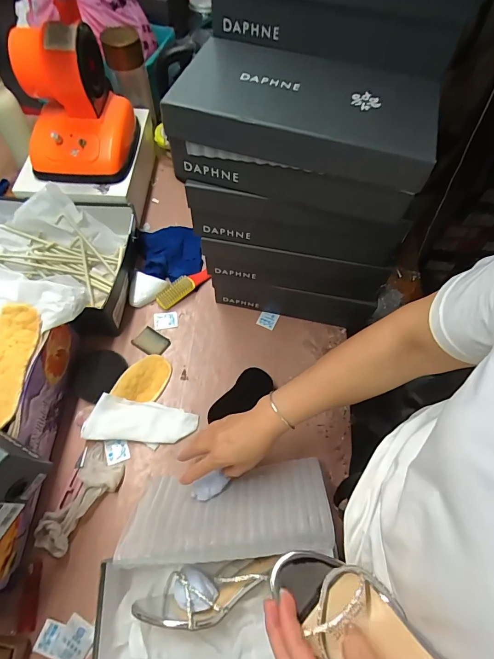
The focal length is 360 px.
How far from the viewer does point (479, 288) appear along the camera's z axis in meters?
0.301

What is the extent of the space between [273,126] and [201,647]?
604 millimetres

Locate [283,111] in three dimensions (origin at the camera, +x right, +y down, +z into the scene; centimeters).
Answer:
(4.7, -27.7, 45.4)

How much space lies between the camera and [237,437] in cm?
46.5

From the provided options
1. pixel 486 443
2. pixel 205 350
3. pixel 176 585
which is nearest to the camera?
pixel 486 443

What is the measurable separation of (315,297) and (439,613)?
0.464 metres

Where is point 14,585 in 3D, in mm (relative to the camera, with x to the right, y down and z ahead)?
(-313, 344, 481)

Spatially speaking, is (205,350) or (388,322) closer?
(388,322)

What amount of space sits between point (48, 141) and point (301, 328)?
0.584 meters

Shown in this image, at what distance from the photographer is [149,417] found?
23.28 inches

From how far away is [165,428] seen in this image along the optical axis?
593mm

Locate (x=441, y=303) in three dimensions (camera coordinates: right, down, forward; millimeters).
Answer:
(184, -25, 338)

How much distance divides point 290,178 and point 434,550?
0.387 metres

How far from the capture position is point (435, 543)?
262 mm

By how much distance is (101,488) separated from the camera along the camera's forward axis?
0.537 meters

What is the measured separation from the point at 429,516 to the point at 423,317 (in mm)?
193

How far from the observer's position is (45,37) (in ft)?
1.875

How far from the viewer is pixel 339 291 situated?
0.612 meters

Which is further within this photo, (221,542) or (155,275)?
(155,275)

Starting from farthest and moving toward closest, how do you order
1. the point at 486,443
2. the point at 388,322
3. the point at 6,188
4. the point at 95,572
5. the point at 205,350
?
the point at 6,188 > the point at 205,350 > the point at 95,572 > the point at 388,322 > the point at 486,443

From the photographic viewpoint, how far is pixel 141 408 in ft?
1.948

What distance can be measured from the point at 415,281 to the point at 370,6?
0.846m

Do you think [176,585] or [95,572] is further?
[95,572]
